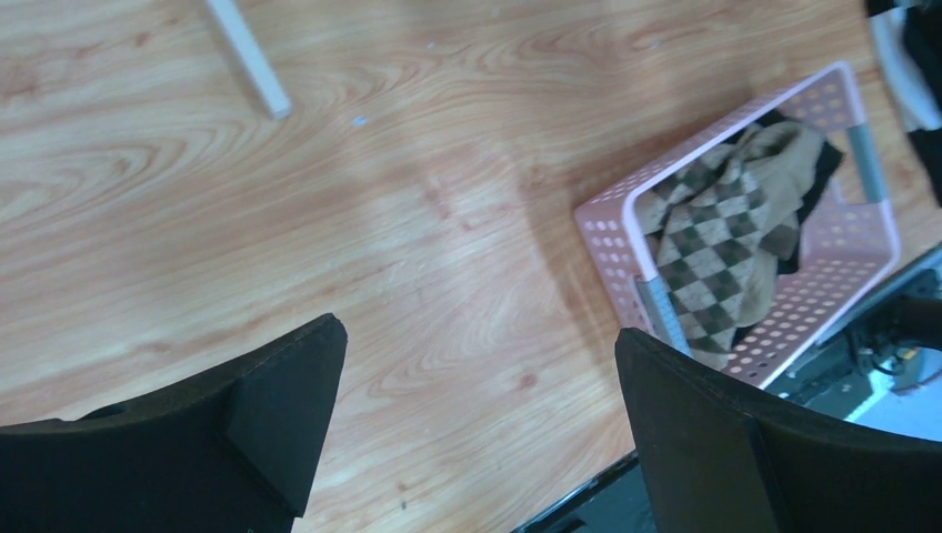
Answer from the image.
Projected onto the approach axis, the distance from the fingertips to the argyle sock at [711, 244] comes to 206 mm.
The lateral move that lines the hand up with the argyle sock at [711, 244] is 198 mm right.
